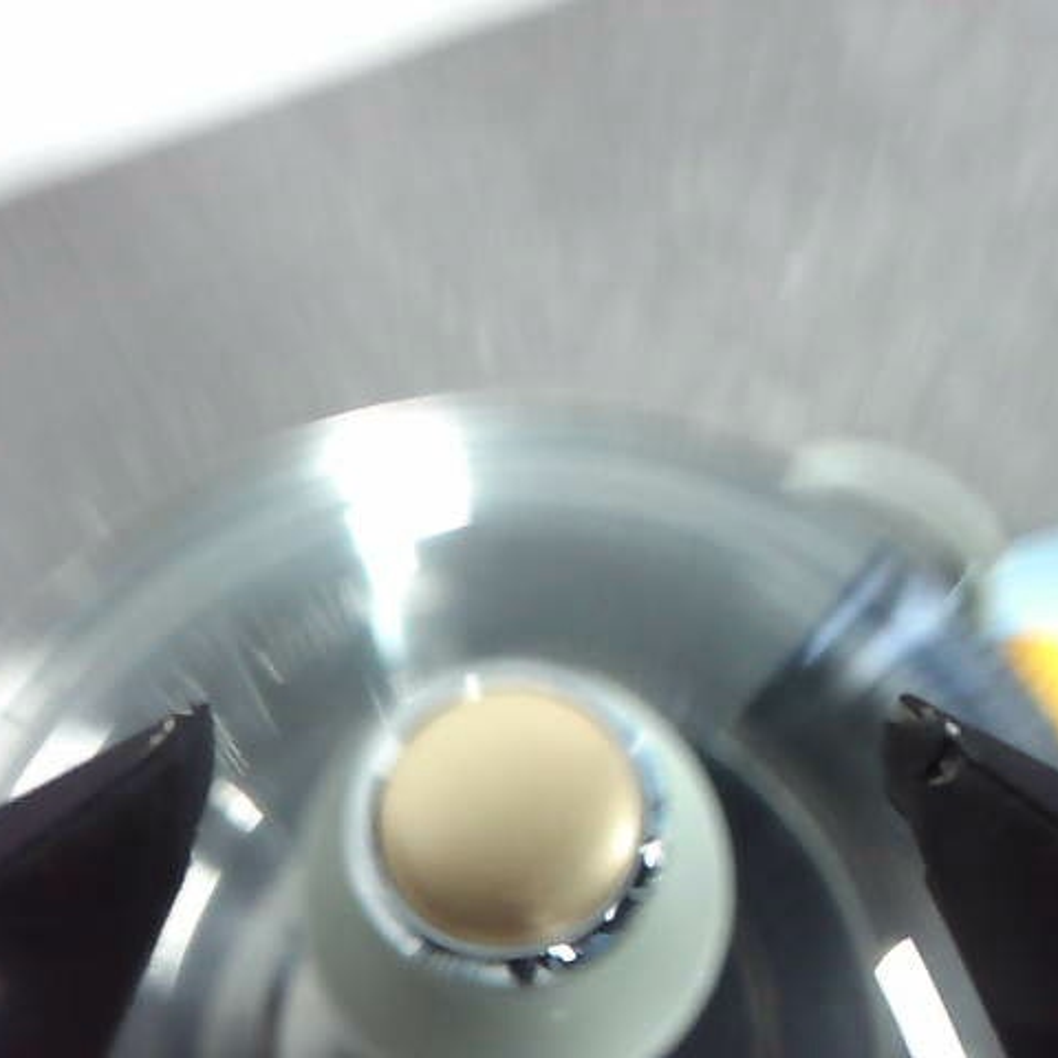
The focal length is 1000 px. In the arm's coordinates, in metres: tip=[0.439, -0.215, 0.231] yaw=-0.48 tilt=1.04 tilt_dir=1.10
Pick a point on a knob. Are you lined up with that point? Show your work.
Knob: at (516, 847)
Where the gripper would land, going straight down: (556, 793)
Error right in the picture ~ -0.005 m
Error up in the picture ~ -0.007 m
Picture right, in the arm's axes = (cos(yaw), sin(yaw)) = (cos(-0.48), sin(-0.48)) = (0.887, -0.462)
Picture up, in the arm's axes = (-sin(yaw), cos(yaw)) = (0.462, 0.887)
Move = error right * picture right + error up * picture up = -0.005 * (0.887, -0.462) + (-0.007) * (0.462, 0.887) = (-0.008, -0.004) m
New position = tip + move = (0.439, -0.215) + (-0.008, -0.004) = (0.431, -0.219) m
Distance to move = sqrt((-0.008)**2 + (-0.004)**2) = 0.009 m
Lined up (within 0.02 m)? 0.009 < 0.02, so yes
